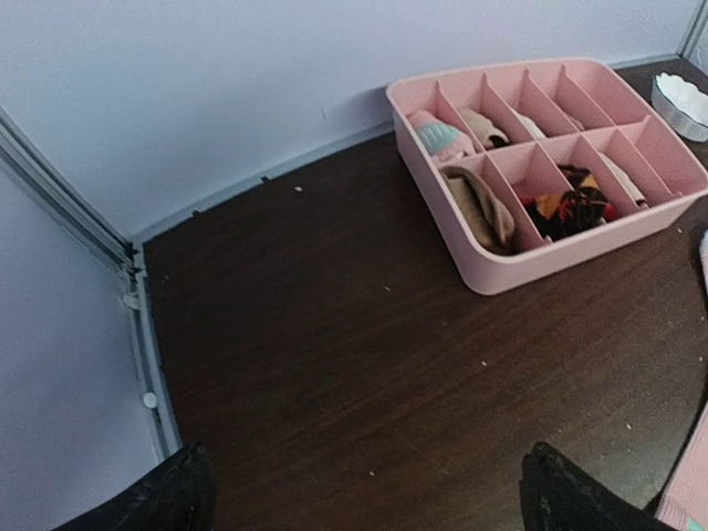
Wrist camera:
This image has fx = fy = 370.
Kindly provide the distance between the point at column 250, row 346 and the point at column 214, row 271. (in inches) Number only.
3.8

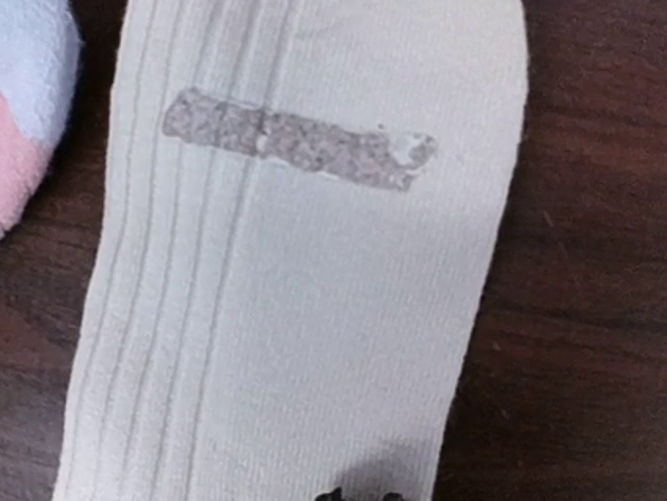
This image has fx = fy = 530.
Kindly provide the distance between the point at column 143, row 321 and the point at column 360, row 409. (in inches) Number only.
1.8

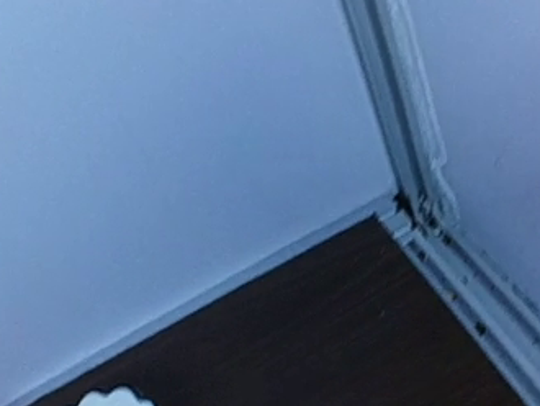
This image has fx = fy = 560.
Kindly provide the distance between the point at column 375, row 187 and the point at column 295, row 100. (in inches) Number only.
4.8

